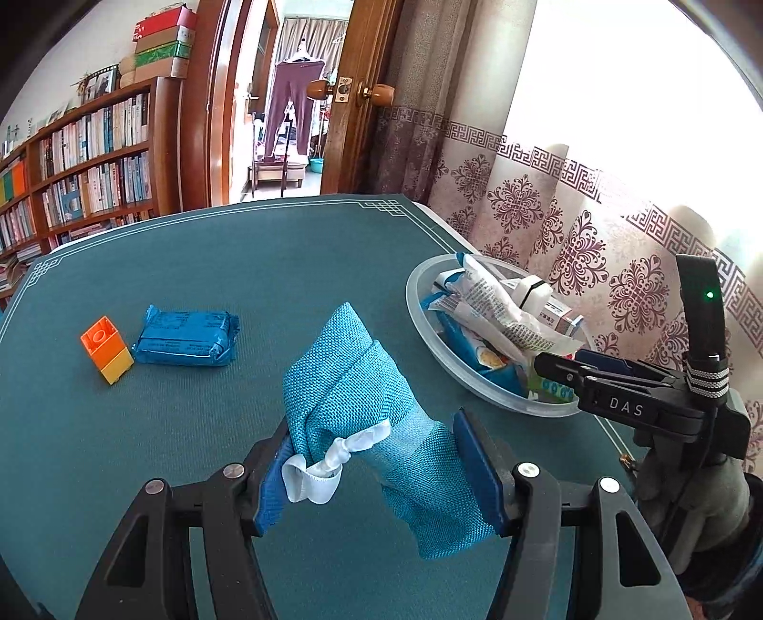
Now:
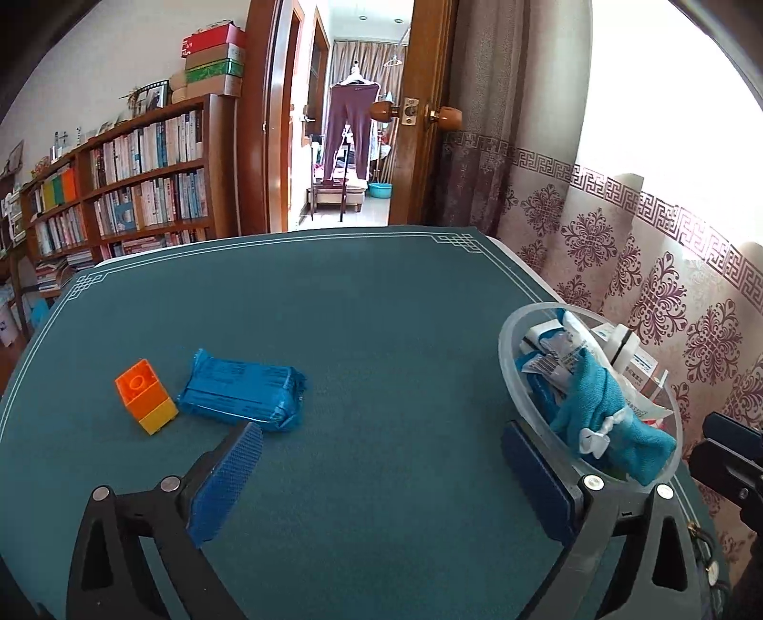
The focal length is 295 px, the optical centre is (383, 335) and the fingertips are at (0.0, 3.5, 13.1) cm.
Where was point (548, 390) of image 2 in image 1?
[455, 325]
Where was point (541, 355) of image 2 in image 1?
[446, 295]
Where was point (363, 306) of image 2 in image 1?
[291, 264]
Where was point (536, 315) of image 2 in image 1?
[448, 264]
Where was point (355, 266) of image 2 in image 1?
[287, 231]
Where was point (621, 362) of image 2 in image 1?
[531, 305]
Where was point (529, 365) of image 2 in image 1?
[434, 304]
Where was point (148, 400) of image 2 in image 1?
[108, 350]
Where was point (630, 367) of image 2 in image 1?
[543, 311]
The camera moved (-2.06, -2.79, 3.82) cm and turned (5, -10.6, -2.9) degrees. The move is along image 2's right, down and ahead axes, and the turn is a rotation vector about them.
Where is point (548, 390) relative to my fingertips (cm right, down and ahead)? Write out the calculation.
In image 1: (455, 325)
Lens distortion: too large to triangulate
Estimated depth ≈ 20.5 cm
Right of the camera ≈ 13.1 cm
Down from the camera ≈ 4.4 cm
From the fingertips = (right, down, depth) − fingertips = (13.1, 4.4, 20.5) − (0.0, 3.5, 13.1) = (13.1, 0.9, 7.4) cm
Between the fingers? no
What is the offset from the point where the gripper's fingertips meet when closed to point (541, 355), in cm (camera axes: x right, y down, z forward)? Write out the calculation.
In image 1: (446, 295)
Lens distortion: too large to triangulate
Estimated depth ≈ 20.9 cm
Right of the camera ≈ 12.5 cm
Down from the camera ≈ 1.6 cm
From the fingertips = (right, down, depth) − fingertips = (12.5, 1.6, 20.9) − (0.0, 3.5, 13.1) = (12.5, -1.9, 7.8) cm
Between the fingers? no
